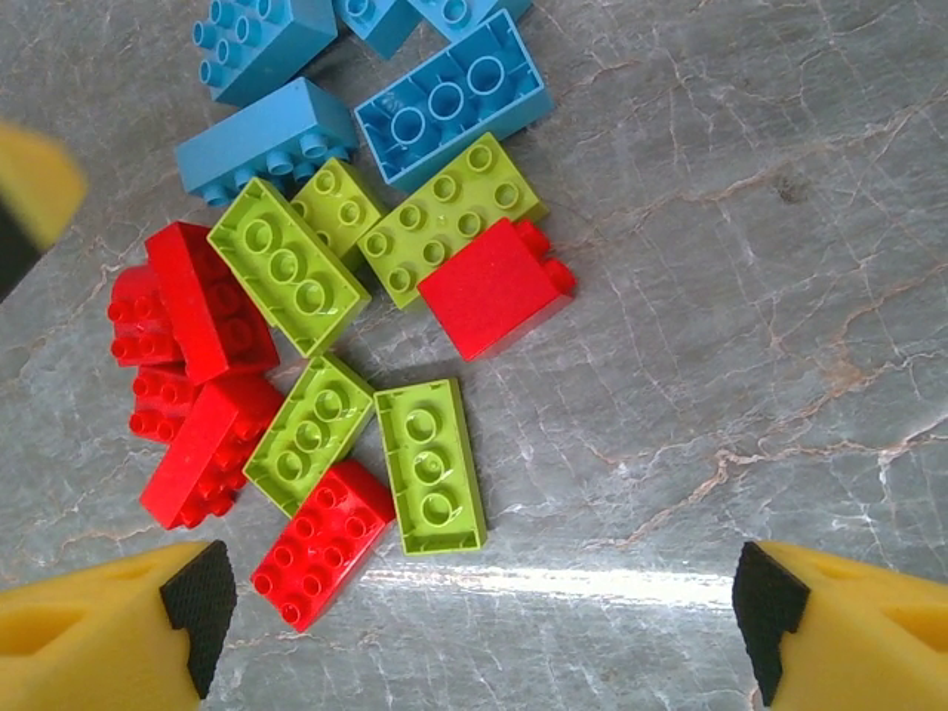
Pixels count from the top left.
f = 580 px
After mirroring the image left-to-right, is the red brick @ (322, 544) on the right or left side? Answer: right
Would a gripper entering from the left border of the photo reach the red brick @ (322, 544) sooner than one entering from the right border? Answer: yes
